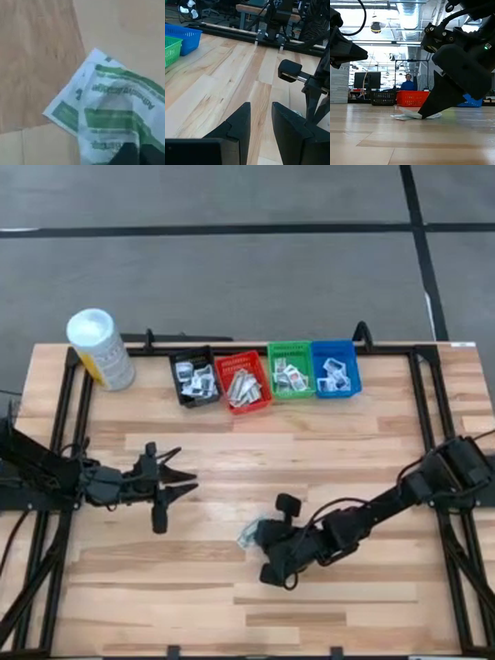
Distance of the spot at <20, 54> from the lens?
It's 0.121 meters away.
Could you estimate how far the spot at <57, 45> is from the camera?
The camera is 0.122 meters from the spot at <57, 45>.
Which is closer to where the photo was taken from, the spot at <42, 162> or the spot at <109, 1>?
The spot at <42, 162>, it seems.
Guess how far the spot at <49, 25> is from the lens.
0.126 meters.
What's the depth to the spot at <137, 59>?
Estimated at 0.117 meters.
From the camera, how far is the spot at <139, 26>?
Depth: 0.124 meters.
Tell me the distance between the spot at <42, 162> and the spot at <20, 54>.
About 0.043 meters.
